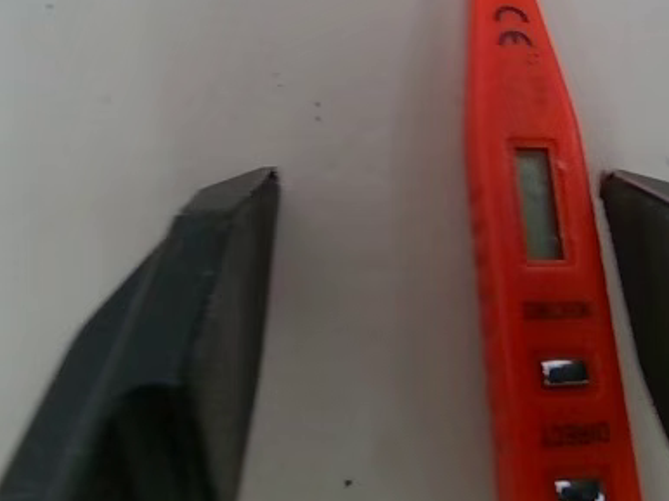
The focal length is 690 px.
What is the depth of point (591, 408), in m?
0.086
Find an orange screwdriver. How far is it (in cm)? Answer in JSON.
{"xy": [567, 477], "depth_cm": 8.4}
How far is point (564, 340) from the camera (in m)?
0.088
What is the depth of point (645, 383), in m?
0.090
